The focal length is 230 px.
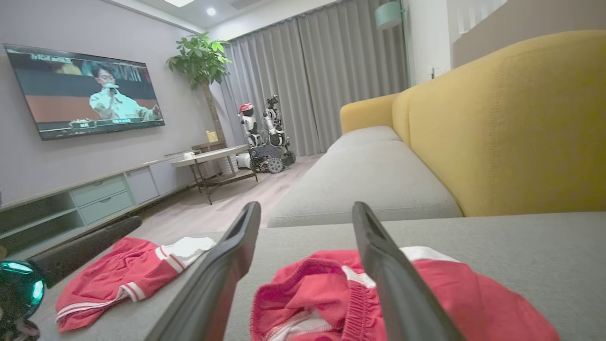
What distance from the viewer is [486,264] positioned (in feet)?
0.955

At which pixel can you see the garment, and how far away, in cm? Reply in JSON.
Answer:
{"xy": [473, 303], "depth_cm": 17.6}

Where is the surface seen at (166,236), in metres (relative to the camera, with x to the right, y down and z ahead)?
(-0.996, 0.340, 1.685)

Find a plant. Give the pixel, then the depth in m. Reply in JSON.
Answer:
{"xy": [200, 56], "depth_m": 3.065}

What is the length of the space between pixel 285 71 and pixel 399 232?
149.46 inches

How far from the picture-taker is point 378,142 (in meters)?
1.533

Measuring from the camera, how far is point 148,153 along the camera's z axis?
8.559 feet

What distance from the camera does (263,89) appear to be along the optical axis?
3839 millimetres

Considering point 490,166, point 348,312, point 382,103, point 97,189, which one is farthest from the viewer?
point 382,103

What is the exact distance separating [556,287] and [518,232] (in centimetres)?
13.2

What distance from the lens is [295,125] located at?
12.666 feet

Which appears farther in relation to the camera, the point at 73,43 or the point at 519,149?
the point at 73,43

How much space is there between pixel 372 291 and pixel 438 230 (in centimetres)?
24.8

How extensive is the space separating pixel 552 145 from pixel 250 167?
3305mm

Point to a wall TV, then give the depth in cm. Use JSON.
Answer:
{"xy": [85, 89], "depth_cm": 200.0}

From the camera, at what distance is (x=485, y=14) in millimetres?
1342

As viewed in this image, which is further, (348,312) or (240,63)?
(240,63)

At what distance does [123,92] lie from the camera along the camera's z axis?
7.649ft

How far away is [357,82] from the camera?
3.424 meters

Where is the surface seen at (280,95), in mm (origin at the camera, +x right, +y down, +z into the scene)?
(-382, -1525, 3788)
